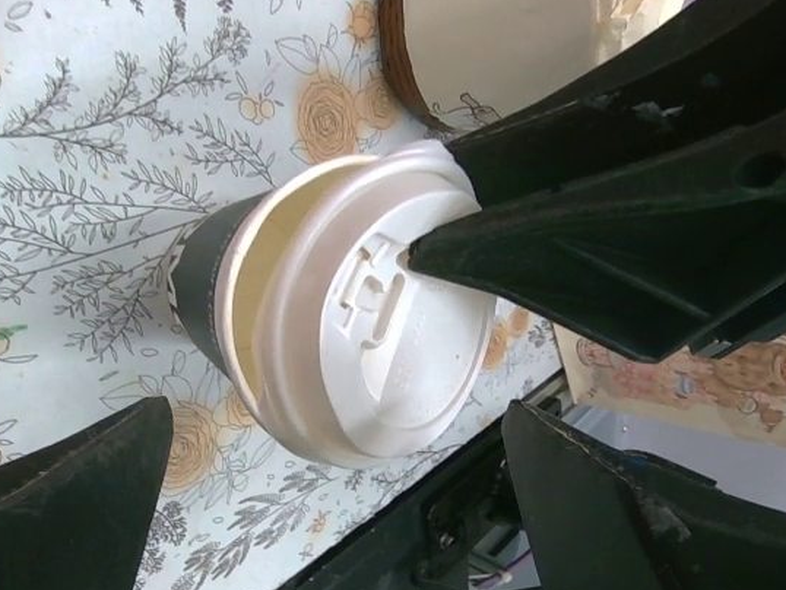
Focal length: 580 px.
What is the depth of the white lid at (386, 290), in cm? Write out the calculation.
True size ≈ 9.3 cm
Endpoints: (329, 462), (435, 143)
Size in pixels = √((435 − 329)² + (462 − 143)²) = 336 px
Depth = focal length × true size ÷ size in pixels = 580 × 9.3 ÷ 336 = 16.1 cm
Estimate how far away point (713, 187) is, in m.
0.121
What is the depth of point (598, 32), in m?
0.228
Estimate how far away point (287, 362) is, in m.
0.142
